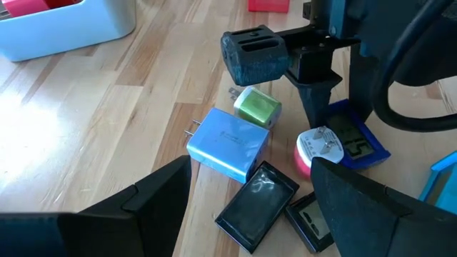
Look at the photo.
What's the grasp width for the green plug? 3cm
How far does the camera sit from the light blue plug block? 19cm
